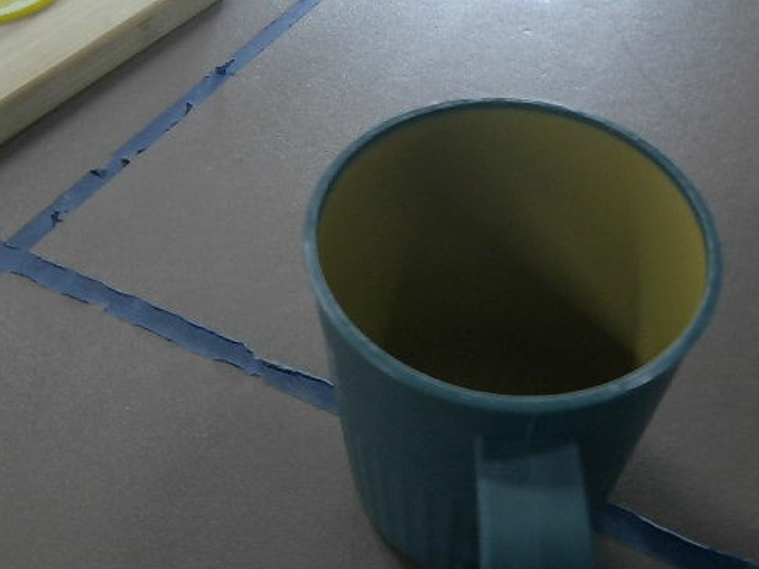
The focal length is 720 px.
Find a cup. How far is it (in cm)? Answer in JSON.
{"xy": [514, 258], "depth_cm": 20.3}
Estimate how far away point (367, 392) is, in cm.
13.7
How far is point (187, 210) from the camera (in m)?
0.273
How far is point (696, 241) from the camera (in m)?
0.155
